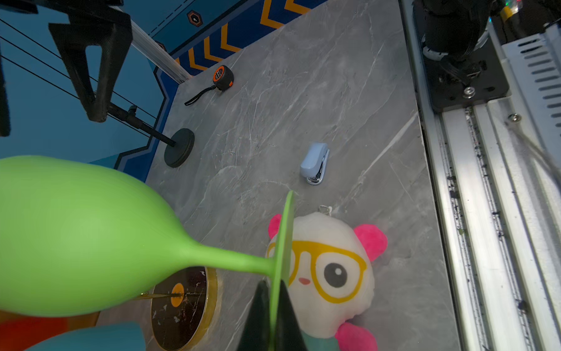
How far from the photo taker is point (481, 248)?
22.0cm

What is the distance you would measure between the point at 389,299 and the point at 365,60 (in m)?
0.34

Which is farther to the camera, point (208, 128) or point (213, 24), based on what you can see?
point (213, 24)

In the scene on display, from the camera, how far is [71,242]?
0.281 feet

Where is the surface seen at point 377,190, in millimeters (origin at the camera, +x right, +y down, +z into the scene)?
(128, 18, 284)

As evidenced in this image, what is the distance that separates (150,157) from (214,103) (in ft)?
1.02

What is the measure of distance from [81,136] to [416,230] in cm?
77.2

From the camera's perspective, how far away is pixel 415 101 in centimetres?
30.1

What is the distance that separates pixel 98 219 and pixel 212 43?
74.5 cm

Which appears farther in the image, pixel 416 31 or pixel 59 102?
pixel 59 102

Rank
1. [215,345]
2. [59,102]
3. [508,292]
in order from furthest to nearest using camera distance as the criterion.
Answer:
1. [59,102]
2. [215,345]
3. [508,292]

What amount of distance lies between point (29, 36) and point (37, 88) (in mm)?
117

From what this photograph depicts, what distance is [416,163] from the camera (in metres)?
0.27

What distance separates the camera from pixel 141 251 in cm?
9.8

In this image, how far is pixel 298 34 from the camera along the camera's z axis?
494 mm

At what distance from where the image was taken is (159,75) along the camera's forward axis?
75.0 cm

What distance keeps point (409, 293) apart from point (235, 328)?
0.797 ft

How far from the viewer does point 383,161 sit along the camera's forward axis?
0.29 metres

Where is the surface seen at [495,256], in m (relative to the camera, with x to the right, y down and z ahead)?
(0.207, 0.073, 0.213)

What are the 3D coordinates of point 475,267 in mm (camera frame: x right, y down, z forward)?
(193, 86, 218)

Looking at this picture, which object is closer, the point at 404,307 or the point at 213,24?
the point at 404,307

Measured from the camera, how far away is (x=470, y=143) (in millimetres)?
254

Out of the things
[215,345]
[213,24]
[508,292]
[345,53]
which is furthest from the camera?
[213,24]
